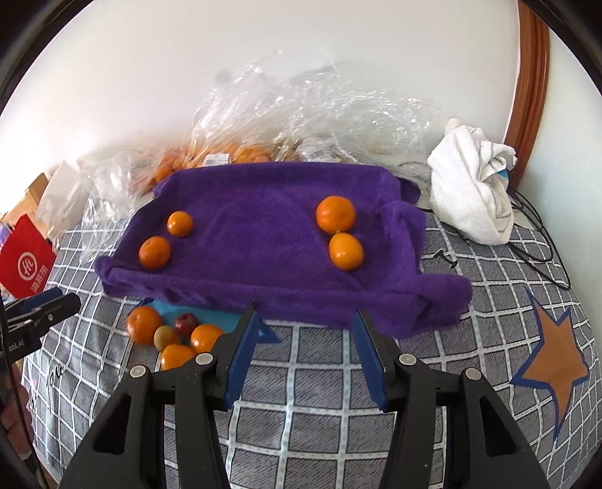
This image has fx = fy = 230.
1. Work out how far pixel <437, 354> is from the camera's viewpoint. Tell me briefly.
163 mm, roughly.
2. Pixel <358, 407> is how far from the camera? Tell me briefly.
Depth: 145 mm.
3. distance camera pixel <427, 280>
Answer in a sentence.
I'd estimate 169 mm.
4. If I'm looking through this camera, how far away is pixel <424, 250>? Answer in a sentence.
It's about 240 mm away.
5. Check whether the distance from the camera to pixel <162, 159> is below 190 mm. (Y/N)
N.
6. Give me the depth of pixel <134, 322>. Tell me briefly.
Roughly 169 mm.
7. Camera-to-pixel <353, 350> range? Tell me briefly.
Roughly 177 mm from the viewpoint.
